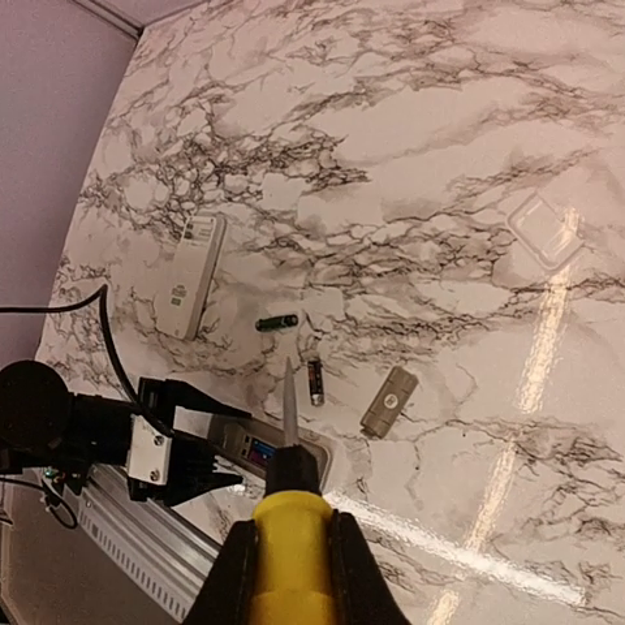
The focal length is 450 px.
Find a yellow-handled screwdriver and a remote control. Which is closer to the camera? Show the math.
Yellow-handled screwdriver: pixel (293, 582), depth ≈ 7.2 cm
Remote control: pixel (180, 305), depth ≈ 48.1 cm
Compare the depths: 7.2 < 48.1
Answer: yellow-handled screwdriver
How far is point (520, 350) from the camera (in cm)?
29.1
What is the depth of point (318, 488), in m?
0.10
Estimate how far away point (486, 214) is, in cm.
32.1
